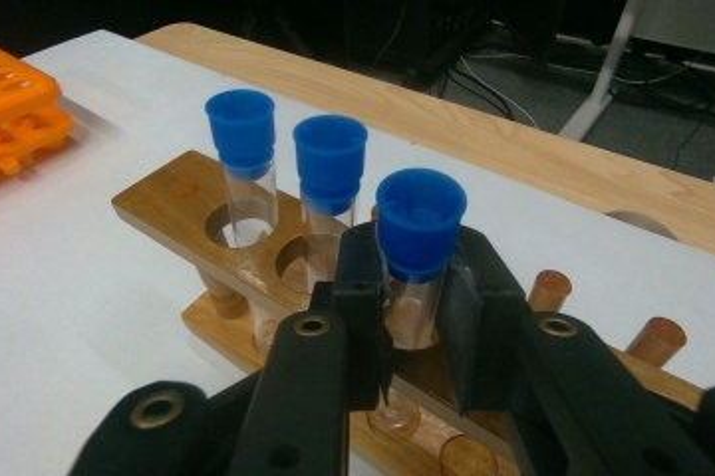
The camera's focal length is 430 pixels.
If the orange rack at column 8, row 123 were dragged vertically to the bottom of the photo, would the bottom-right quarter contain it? No
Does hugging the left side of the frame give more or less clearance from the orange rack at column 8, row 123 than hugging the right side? Less
